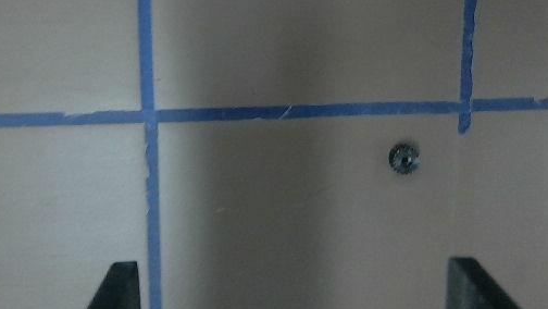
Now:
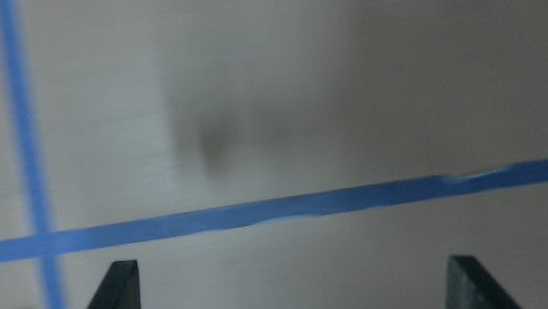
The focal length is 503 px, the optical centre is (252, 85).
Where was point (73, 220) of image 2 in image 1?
out of view
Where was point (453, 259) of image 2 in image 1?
on the gripper
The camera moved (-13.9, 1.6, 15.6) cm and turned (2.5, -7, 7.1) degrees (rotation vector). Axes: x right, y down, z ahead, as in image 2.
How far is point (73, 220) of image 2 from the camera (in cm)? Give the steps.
In image 1: out of view, so can't triangulate
Depth ≈ 21.9 cm
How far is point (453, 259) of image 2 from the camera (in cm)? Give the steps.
In image 1: it moves with the camera, so can't triangulate
Depth ≈ 14.1 cm
